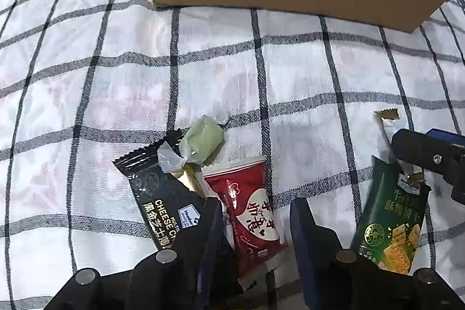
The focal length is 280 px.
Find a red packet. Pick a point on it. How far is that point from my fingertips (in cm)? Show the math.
Where the fingertips would meet: pixel (254, 207), depth ≈ 13.1 cm
Red packet: pixel (237, 183), depth ≈ 13.6 cm
Ahead = object depth - fingertip depth = 13.6 - 13.1 = 0.5 cm
Right of the fingertips ≈ -0.9 cm
Down from the fingertips ≈ -1.1 cm
Distance = sqrt(ahead^2 + right^2 + down^2) = sqrt(0.5^2 + (-0.9)^2 + (-1.1)^2) = 1.5 cm
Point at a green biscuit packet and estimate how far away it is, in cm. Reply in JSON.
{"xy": [386, 236], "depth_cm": 14.5}
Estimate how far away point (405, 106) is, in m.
0.191
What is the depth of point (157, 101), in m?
0.159
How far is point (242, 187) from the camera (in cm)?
13.5
